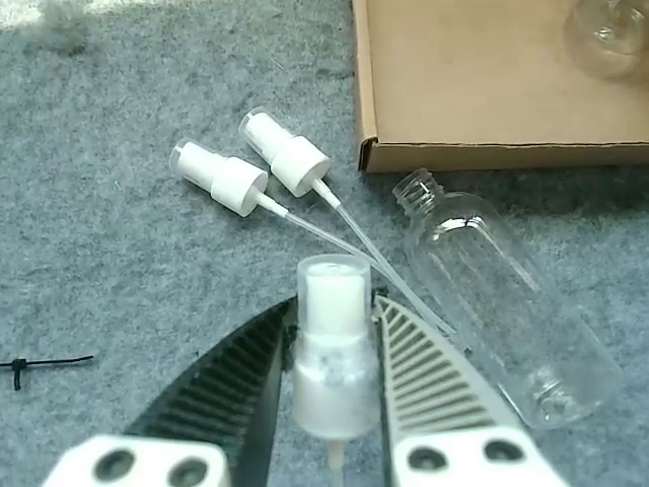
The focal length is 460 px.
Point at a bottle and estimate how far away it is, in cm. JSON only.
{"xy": [532, 344], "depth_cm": 20.5}
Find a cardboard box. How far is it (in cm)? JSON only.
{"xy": [470, 83], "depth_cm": 21.9}
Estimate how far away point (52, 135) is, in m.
0.23
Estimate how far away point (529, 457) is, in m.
0.07
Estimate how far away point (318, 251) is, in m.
0.21
